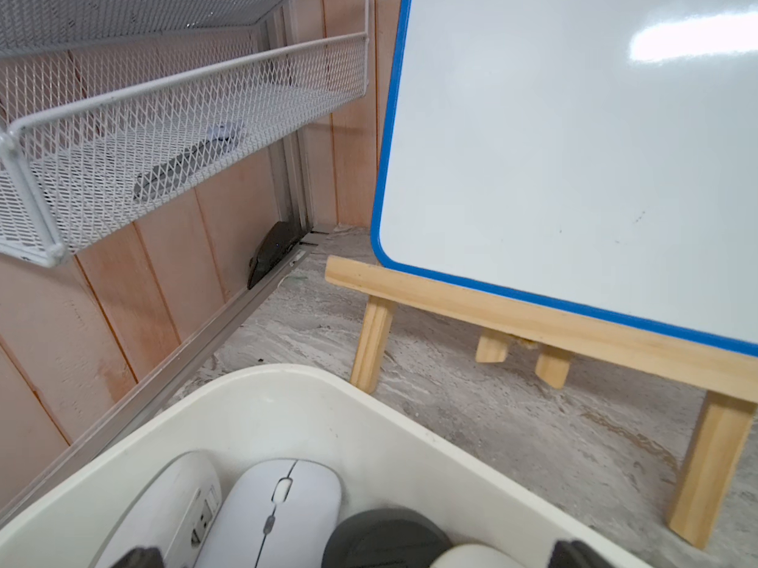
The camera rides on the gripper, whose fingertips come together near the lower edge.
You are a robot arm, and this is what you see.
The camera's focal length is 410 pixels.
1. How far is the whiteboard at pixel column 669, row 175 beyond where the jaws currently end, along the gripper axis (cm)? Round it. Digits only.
11
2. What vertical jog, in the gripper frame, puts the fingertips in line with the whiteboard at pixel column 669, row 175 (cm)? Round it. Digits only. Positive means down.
-7
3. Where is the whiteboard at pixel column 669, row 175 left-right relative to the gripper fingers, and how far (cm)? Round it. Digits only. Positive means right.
12
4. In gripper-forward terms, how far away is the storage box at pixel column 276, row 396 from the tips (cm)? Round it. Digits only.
10
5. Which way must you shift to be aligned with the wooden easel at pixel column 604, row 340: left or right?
right
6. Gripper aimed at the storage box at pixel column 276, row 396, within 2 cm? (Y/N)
N
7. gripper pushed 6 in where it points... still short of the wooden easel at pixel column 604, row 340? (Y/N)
N
